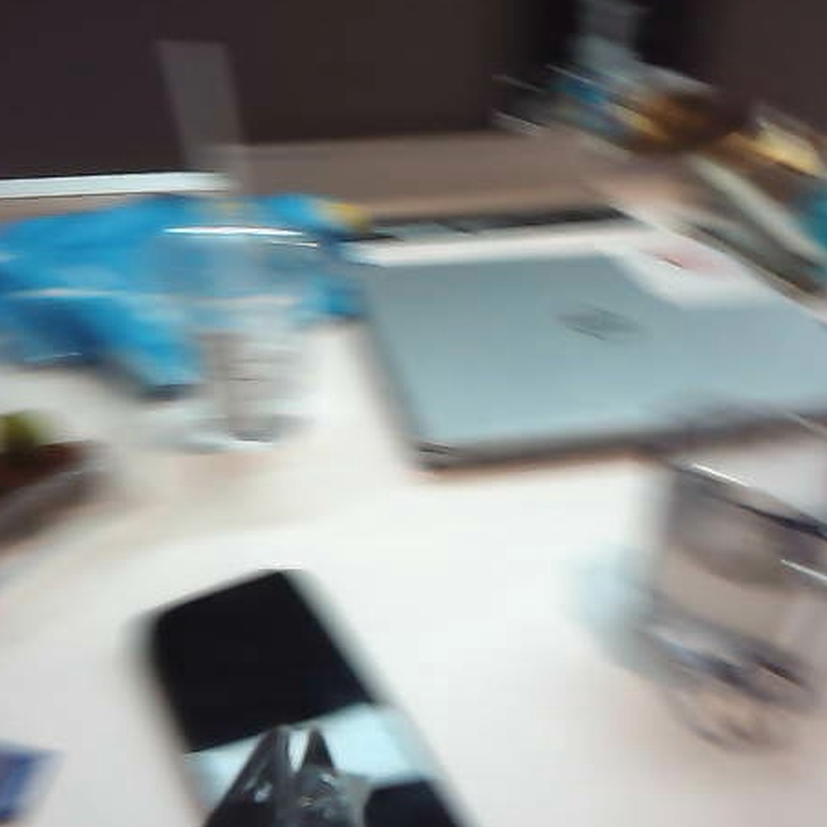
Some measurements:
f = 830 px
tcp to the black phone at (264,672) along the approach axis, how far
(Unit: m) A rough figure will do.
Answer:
0.19m.
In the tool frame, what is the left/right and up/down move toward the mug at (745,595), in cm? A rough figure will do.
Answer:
Right 15cm, down 14cm.
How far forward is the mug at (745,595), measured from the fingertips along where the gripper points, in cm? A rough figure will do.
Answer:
19cm.
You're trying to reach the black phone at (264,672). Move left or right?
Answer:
Left.
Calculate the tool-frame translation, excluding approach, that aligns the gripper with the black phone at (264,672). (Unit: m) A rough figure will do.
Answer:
Left 0.04m, down 0.18m.
